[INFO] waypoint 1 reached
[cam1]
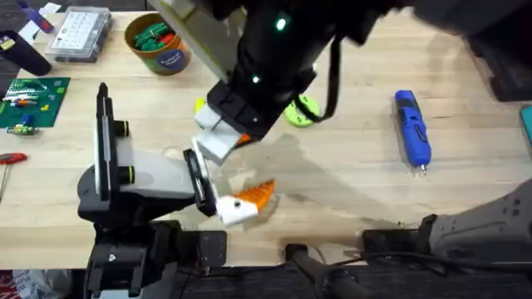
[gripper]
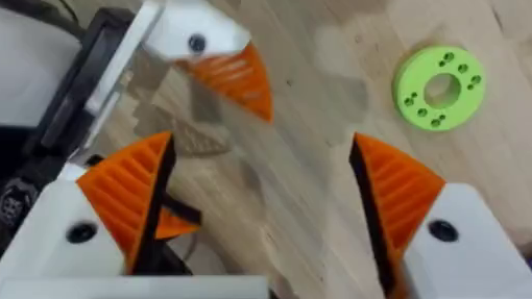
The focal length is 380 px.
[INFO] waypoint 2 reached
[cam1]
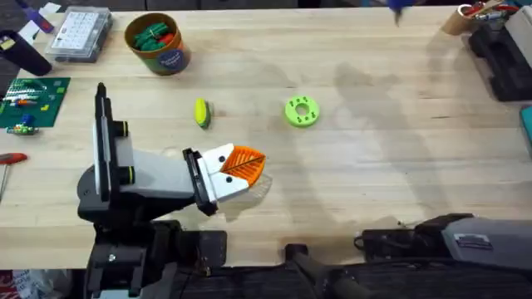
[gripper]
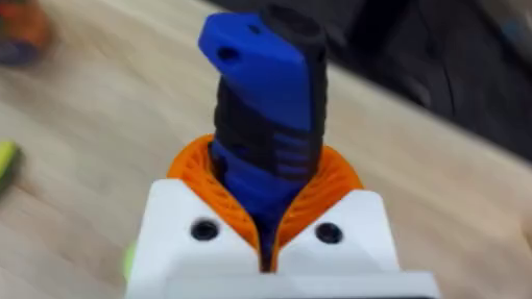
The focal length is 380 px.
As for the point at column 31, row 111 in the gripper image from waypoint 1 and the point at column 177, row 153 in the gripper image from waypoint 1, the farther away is the point at column 177, row 153 in the gripper image from waypoint 1.
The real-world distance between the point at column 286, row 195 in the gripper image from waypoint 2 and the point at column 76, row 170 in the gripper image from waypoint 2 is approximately 51.0 centimetres.
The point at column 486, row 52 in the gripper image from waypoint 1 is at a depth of 40.0 centimetres.
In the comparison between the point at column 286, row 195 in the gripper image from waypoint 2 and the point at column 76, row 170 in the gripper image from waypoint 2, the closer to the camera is the point at column 286, row 195 in the gripper image from waypoint 2.
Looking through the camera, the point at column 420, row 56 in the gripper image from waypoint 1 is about 38.1 centimetres away.
